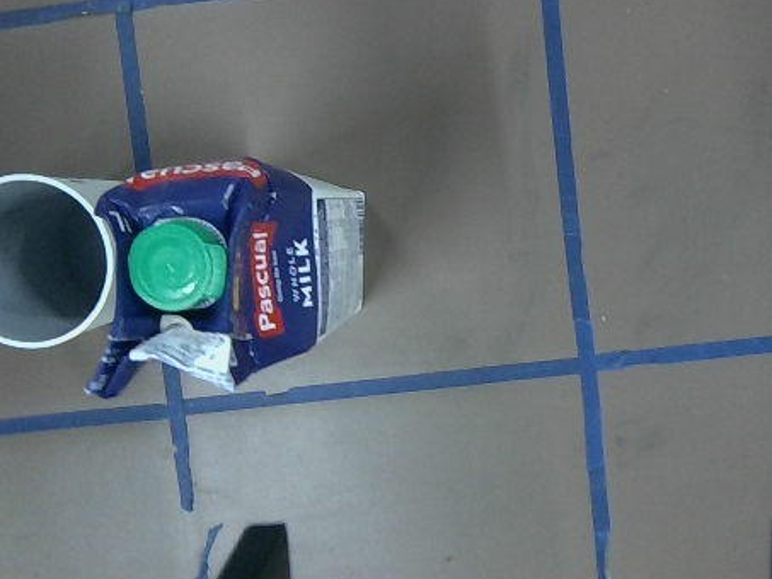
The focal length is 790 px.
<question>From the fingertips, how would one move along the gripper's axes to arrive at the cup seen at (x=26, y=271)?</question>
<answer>left 0.251 m, up 0.016 m, forward 0.270 m</answer>
